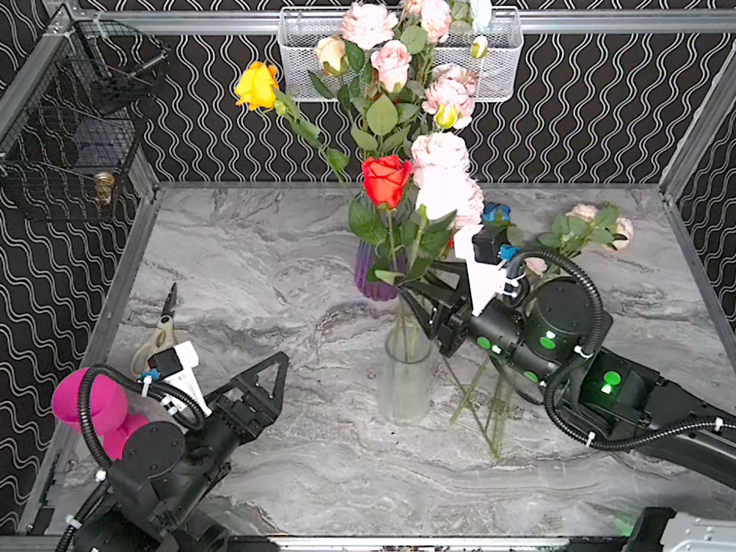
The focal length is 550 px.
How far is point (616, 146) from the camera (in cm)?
118.2
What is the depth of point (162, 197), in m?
1.222
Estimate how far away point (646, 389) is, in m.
0.530
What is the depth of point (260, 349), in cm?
98.0
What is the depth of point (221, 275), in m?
1.070
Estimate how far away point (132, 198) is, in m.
1.222
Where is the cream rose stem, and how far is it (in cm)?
(331, 52), 81.0 cm
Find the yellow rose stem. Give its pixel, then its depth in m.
(256, 82), 0.777 m
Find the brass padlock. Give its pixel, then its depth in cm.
(103, 180), 83.0 cm
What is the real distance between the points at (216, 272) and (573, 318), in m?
0.767
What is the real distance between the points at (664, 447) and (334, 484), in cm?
50.5
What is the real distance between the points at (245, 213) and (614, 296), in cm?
76.7
